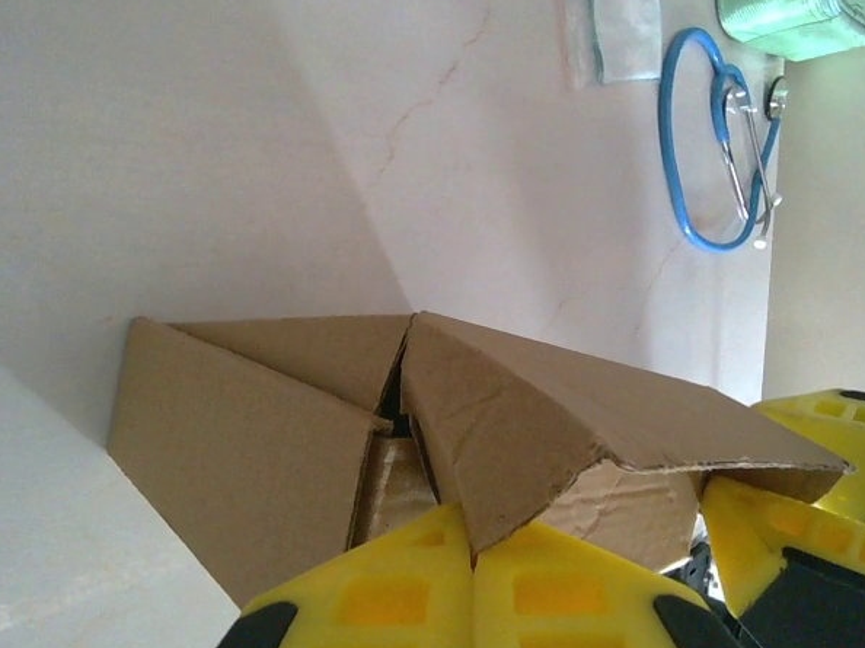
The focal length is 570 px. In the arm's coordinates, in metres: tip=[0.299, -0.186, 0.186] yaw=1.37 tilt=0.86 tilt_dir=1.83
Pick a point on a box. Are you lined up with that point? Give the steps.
Box: at (246, 421)
Going straight down, the gripper lands at: (353, 483)
Gap right in the picture ≈ -0.002 m
Gap up in the picture ≈ 0.006 m
Picture right, in the arm's axes = (cos(yaw), sin(yaw)) = (cos(1.37), sin(1.37)) = (0.199, 0.980)
Picture up, in the arm's axes = (-sin(yaw), cos(yaw)) = (-0.980, 0.199)
Move = gap right * picture right + gap up * picture up = -0.002 * (0.199, 0.980) + 0.006 * (-0.980, 0.199) = (-0.006, -0.001) m
New position = tip + move = (0.299, -0.186) + (-0.006, -0.001) = (0.293, -0.187) m
Length of the move = sqrt((-0.006)^2 + (-0.001)^2) = 0.006 m
Lined up (within 0.02 m)? 0.006 < 0.02, so yes
